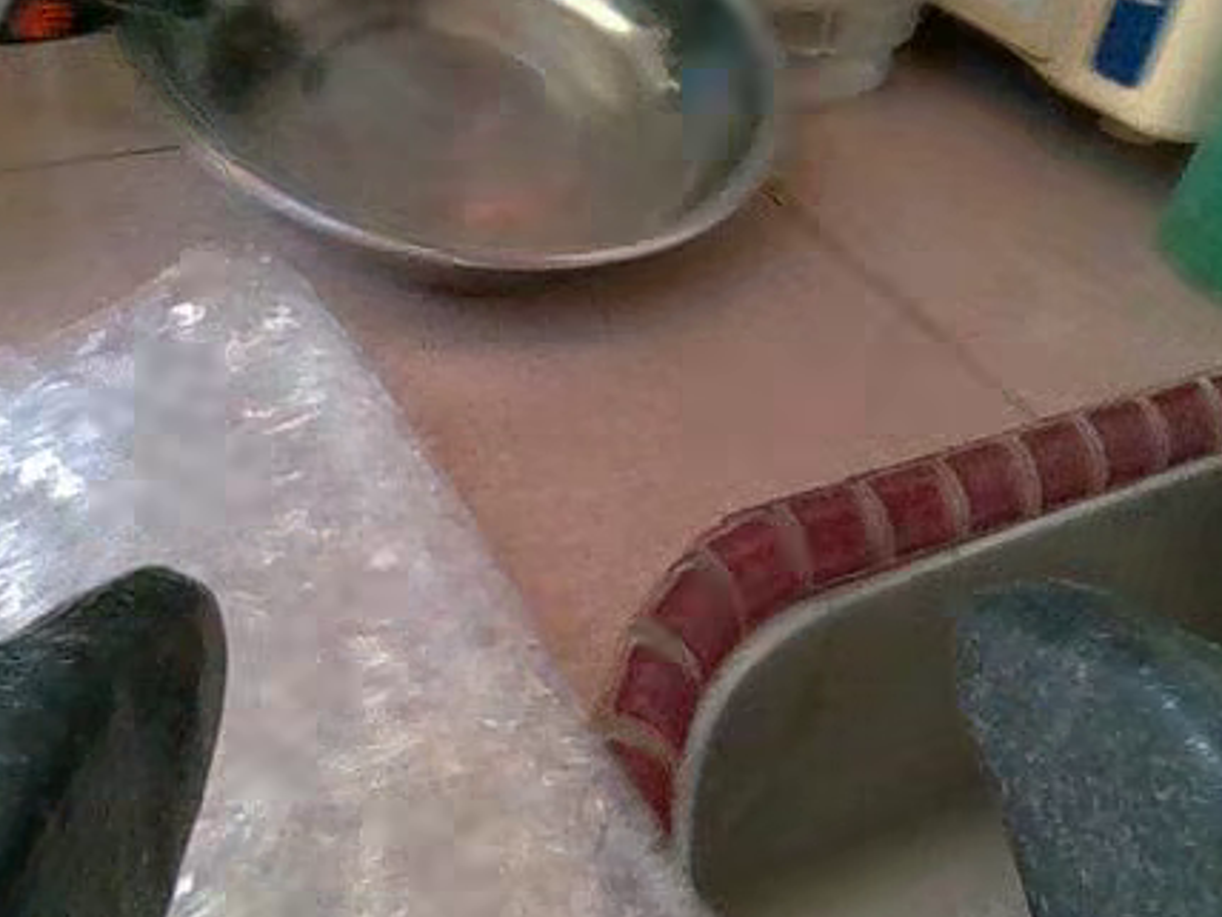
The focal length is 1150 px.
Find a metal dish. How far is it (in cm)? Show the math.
Location: (483, 84)
Endpoints: (168, 92), (779, 73)
Size in the image = √((779 − 168)² + (92 − 73)²) = 611 px
Real size ≈ 15.6 cm
Distance from the camera = focal length × real size / size in the image = 1150 × 15.6 / 611 = 29.4 cm
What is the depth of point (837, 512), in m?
0.227
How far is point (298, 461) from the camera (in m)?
0.197
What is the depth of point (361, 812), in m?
0.146
